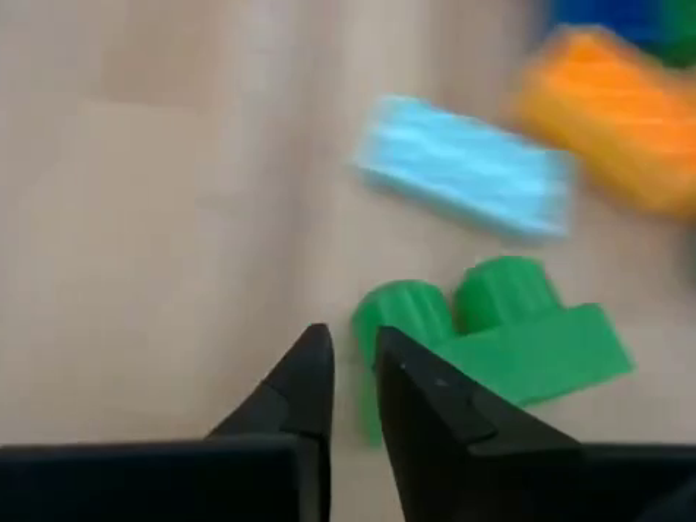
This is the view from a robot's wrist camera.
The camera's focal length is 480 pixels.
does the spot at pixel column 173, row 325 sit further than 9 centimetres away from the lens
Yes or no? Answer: yes
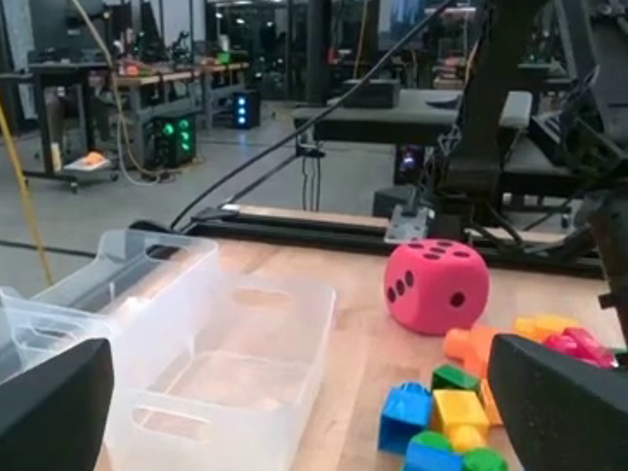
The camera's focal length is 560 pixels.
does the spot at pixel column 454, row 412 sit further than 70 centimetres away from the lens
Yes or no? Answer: no
